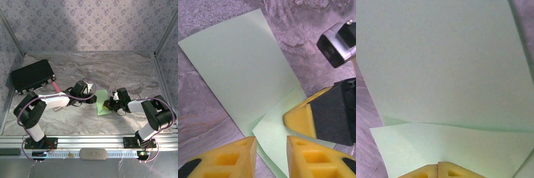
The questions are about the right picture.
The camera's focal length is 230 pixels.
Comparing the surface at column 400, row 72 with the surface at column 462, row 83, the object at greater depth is the surface at column 400, row 72.
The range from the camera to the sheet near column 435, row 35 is 7.3 centimeters.
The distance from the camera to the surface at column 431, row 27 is 7.3 centimeters.
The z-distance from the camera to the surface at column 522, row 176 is 6.5 centimeters.
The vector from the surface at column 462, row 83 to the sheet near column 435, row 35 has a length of 1.8 centimeters.
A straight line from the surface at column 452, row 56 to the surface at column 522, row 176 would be 4.0 centimeters long.
